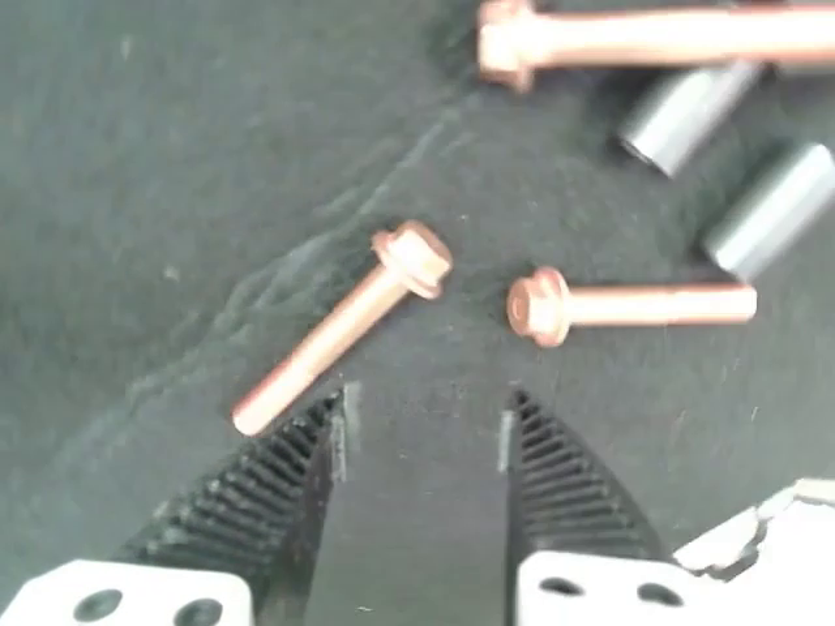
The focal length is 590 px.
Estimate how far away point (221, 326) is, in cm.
15.0
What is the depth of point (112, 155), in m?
0.12
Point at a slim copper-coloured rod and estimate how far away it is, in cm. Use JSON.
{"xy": [523, 39], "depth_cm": 10.8}
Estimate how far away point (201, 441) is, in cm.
17.1
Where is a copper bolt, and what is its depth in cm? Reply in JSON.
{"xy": [543, 307], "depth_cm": 14.5}
